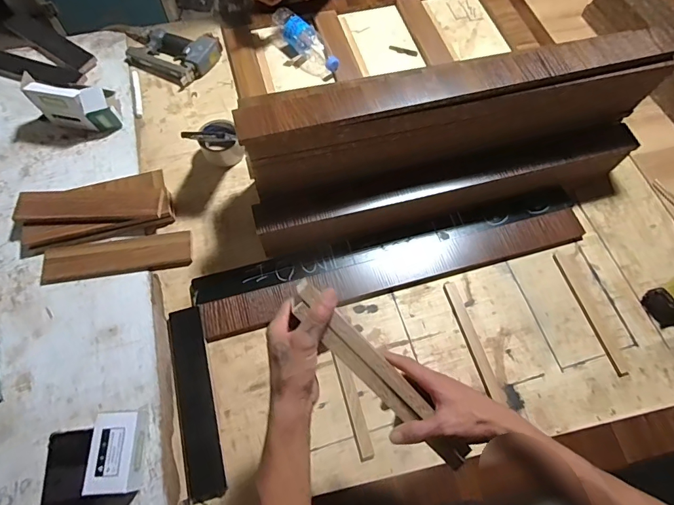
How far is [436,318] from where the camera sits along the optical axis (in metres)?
0.780

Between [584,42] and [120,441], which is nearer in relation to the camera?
[120,441]

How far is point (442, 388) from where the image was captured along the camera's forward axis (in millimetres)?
490

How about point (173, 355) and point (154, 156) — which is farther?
point (154, 156)

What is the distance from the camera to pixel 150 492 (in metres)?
0.652

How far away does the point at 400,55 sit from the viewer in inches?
41.67

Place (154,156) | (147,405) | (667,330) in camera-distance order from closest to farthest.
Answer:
1. (147,405)
2. (667,330)
3. (154,156)

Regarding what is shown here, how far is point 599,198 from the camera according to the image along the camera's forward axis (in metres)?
0.899

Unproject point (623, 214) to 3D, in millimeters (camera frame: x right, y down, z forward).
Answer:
(603, -80, 886)

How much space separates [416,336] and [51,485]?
62.1 centimetres

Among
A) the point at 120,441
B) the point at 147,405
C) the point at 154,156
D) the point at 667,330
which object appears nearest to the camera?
the point at 120,441

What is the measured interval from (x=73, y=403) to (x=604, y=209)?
3.518 ft

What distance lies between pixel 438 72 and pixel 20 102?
96.2cm

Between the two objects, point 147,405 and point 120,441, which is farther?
point 147,405

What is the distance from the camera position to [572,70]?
699 mm

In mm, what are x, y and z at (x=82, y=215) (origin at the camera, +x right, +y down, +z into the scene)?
(-487, -72, 805)

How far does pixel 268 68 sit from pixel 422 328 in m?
0.719

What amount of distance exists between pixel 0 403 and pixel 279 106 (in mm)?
664

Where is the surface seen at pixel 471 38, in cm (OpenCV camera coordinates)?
(35.8, -57.0, 109.9)

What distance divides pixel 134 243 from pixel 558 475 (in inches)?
30.05

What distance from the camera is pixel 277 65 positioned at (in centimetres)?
103.0

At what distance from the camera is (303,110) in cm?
63.9

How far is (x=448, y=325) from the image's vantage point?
775mm
